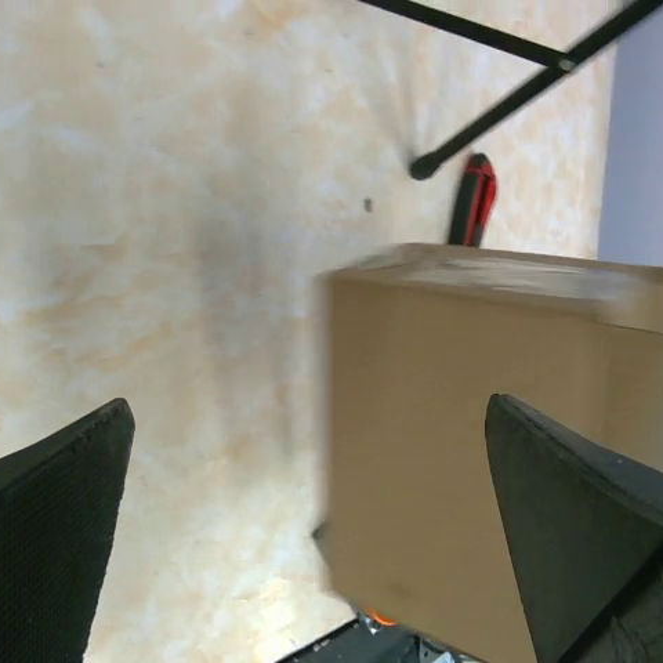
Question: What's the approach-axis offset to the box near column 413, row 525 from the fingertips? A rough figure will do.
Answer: I'd say 2 cm.

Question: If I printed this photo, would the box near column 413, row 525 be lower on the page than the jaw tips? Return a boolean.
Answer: True.

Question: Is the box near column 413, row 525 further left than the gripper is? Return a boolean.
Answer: False

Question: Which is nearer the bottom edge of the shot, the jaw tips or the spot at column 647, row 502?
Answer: The spot at column 647, row 502 is nearer the bottom of the shot than the jaw tips.

